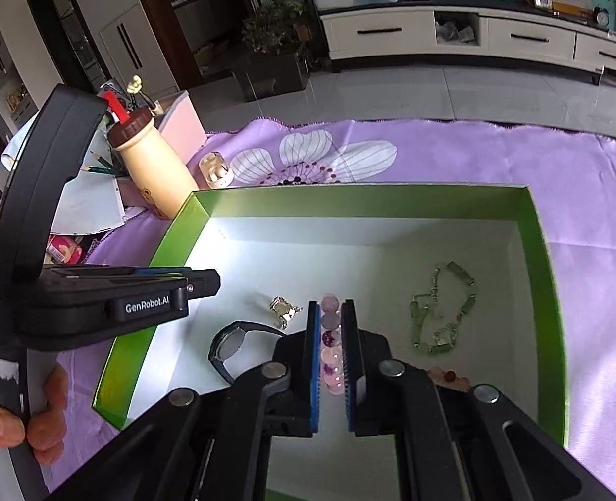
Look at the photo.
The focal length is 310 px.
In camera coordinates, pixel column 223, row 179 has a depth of 37.0cm.
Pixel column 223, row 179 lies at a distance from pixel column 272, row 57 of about 142.1cm.
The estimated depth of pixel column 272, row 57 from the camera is 141.6cm.
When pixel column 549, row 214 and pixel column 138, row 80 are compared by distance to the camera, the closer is pixel column 549, row 214.
